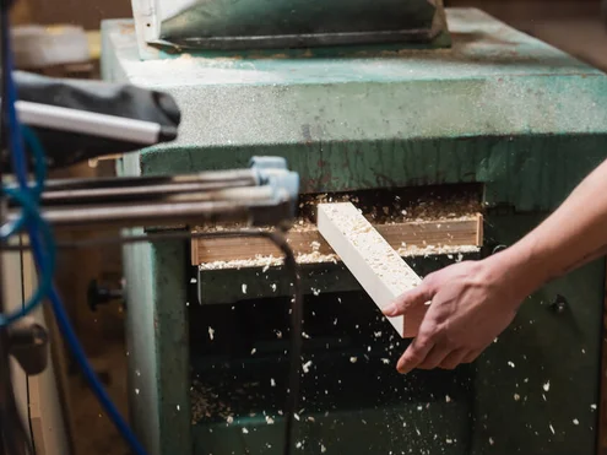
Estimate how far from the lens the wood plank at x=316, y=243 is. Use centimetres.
262 cm
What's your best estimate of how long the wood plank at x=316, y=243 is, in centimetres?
51 cm
